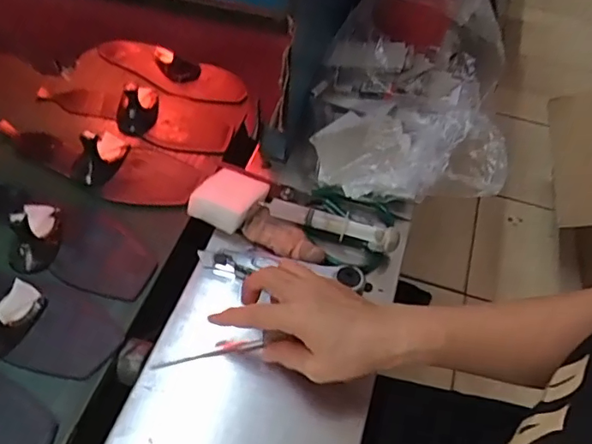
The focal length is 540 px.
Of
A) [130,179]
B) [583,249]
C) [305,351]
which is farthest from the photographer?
[583,249]

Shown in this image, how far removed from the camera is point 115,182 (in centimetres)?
62.8

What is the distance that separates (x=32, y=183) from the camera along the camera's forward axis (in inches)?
24.09

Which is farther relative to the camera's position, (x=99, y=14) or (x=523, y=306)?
(x=99, y=14)

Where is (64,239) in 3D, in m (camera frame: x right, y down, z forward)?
(-0.245, 0.019, 0.574)

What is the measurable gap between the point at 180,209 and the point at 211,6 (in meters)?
0.219

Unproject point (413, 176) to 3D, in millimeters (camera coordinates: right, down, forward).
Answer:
(129, -50, 594)

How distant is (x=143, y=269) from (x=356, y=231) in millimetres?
224

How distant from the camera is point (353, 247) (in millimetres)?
567

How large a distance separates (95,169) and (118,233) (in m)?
0.090

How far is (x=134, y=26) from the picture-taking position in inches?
21.55

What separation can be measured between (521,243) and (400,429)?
4.479 ft

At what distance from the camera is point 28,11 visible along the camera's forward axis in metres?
0.573

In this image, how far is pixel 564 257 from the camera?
1.485 meters

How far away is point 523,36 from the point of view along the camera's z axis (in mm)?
2139

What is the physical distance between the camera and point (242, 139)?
25.81 inches

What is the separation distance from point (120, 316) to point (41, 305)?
7.5 cm

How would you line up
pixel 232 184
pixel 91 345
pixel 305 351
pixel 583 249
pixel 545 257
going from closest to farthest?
pixel 305 351 < pixel 91 345 < pixel 232 184 < pixel 583 249 < pixel 545 257

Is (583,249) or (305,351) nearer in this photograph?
(305,351)

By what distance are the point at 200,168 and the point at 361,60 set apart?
242 mm

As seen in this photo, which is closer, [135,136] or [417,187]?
[417,187]

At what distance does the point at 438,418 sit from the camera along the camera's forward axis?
0.538m

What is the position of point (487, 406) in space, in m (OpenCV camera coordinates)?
(0.195, 0.189, 0.554)
